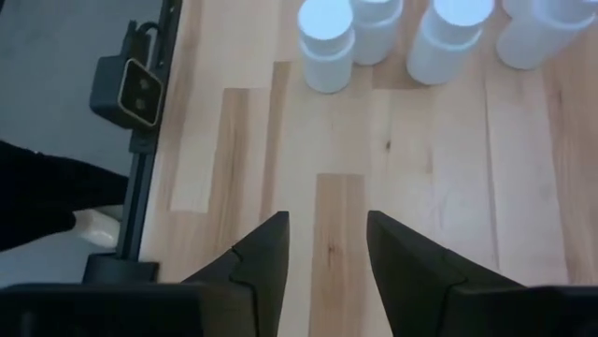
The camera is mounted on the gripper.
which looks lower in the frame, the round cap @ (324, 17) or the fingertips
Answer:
the fingertips
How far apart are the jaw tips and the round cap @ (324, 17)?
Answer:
about 14.4 centimetres
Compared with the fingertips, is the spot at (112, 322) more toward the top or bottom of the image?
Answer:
bottom
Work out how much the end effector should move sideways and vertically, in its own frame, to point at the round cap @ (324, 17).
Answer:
0.4 centimetres to the right / 7.9 centimetres up
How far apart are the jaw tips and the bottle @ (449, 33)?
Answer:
about 15.7 centimetres
